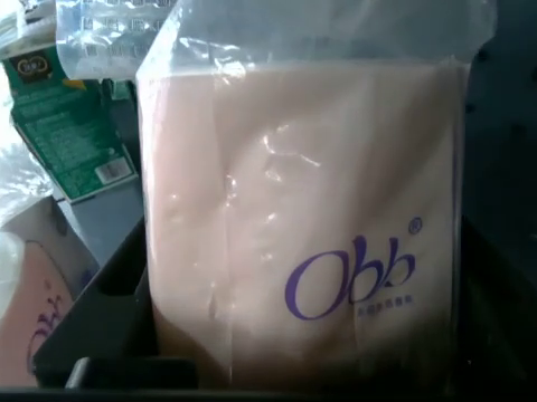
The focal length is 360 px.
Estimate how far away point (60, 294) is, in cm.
19.2
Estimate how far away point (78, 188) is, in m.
0.49
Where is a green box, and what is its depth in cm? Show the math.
Pixel: (63, 123)
Edges: (21, 54), (113, 186)
Apparent size = sqrt((113 - 21)**2 + (186 - 54)**2) = 161 px
True size ~ 19.5 cm
Distance from the camera = focal length * true size / apparent size = 360 * 19.5 / 161 = 43.6 cm
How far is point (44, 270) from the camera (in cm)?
18.2
